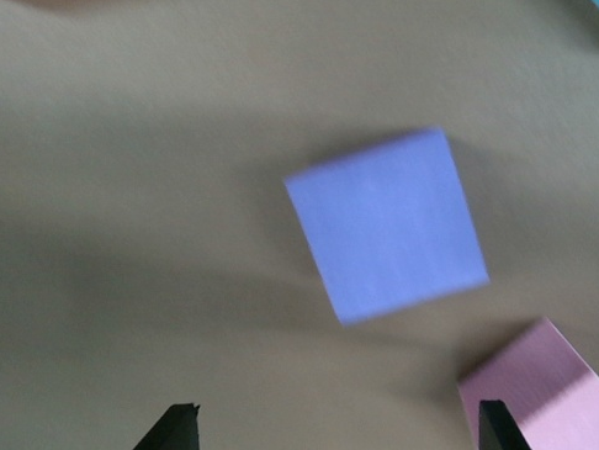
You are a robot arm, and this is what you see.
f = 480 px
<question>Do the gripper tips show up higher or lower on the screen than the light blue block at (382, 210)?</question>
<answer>Lower</answer>
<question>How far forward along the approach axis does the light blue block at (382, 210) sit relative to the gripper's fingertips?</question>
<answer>17 mm</answer>
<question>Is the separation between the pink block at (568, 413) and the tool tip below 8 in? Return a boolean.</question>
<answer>True</answer>
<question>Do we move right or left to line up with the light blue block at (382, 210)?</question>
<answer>Right</answer>
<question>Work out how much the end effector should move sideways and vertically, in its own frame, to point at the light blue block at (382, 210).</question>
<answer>15 mm right; 68 mm up</answer>
